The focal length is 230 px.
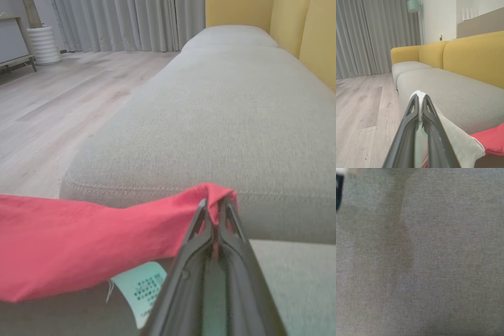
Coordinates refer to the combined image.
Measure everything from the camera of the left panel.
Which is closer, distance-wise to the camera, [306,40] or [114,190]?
[114,190]

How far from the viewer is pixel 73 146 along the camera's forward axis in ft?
3.934

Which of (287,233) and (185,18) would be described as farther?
(185,18)

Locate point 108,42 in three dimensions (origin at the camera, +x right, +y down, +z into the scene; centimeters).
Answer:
(-77.9, -168.7, 341.9)

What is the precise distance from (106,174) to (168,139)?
10.3 cm

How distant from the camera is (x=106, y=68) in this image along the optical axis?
2591 mm

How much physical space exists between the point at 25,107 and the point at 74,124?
21.77 inches

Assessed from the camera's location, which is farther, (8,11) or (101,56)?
(101,56)

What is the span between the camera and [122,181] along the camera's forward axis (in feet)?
1.089

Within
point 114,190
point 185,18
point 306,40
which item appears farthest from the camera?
point 185,18

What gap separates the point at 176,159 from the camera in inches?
13.16

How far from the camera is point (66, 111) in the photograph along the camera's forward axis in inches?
63.18

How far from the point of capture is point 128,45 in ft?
11.009

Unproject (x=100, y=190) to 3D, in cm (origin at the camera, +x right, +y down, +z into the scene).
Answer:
(-9.1, 3.2, 33.6)

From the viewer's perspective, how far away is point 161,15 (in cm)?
301.6

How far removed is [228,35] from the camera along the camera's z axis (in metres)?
1.427

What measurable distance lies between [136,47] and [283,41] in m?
2.419

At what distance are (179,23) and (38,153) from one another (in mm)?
2629

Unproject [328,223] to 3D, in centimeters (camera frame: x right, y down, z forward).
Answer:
(20.3, 7.0, 25.6)

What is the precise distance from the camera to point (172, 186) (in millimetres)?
311

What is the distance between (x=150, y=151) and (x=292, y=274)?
25.5cm

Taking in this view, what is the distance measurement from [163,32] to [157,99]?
3045 millimetres

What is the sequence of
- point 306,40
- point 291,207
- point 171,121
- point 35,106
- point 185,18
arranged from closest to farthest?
point 291,207
point 171,121
point 306,40
point 35,106
point 185,18
